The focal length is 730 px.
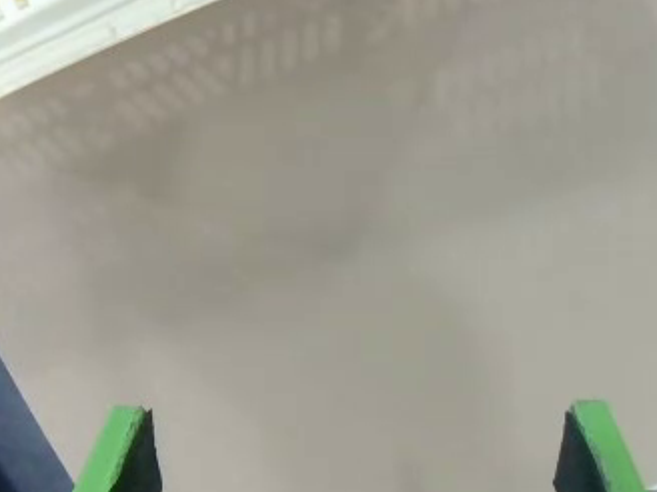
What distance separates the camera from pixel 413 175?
0.363 meters

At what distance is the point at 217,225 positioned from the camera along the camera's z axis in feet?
1.241

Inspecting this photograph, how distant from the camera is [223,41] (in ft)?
1.138

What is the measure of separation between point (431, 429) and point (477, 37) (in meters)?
0.219

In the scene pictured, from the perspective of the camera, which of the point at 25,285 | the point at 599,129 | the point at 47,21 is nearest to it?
the point at 47,21

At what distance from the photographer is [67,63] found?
13.69 inches

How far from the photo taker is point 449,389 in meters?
0.400

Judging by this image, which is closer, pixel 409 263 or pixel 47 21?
pixel 47 21

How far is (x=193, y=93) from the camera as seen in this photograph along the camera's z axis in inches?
14.02

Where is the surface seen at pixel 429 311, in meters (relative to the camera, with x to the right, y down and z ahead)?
(0.054, 0.035, 0.386)

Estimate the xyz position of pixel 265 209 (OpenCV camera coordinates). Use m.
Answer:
(-0.032, -0.019, 0.374)

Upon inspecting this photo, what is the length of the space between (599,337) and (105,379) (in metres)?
0.286

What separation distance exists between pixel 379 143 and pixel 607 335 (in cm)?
16.7

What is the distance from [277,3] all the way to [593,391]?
27.5 cm

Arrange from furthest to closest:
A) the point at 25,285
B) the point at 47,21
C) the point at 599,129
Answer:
1. the point at 25,285
2. the point at 599,129
3. the point at 47,21

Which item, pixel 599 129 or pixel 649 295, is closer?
pixel 599 129

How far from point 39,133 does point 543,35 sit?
0.268m

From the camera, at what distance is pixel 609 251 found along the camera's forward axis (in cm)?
36.8

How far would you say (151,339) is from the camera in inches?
15.88

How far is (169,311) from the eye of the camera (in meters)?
0.396

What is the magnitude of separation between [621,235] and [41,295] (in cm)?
32.6

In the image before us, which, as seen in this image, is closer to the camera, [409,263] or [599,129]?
[599,129]

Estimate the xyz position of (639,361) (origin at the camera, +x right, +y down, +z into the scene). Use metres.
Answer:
(0.178, 0.067, 0.388)
